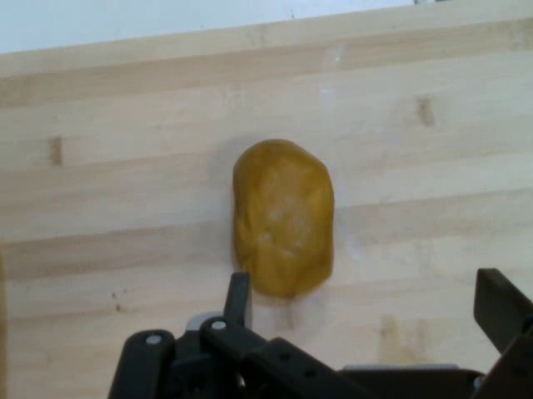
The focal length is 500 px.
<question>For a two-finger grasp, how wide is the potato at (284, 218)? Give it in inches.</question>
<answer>Around 2.2 in across.</answer>
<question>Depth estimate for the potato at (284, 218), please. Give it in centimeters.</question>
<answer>26.7 cm, roughly.</answer>
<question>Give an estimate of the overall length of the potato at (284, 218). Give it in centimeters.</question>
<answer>9.2 cm.</answer>
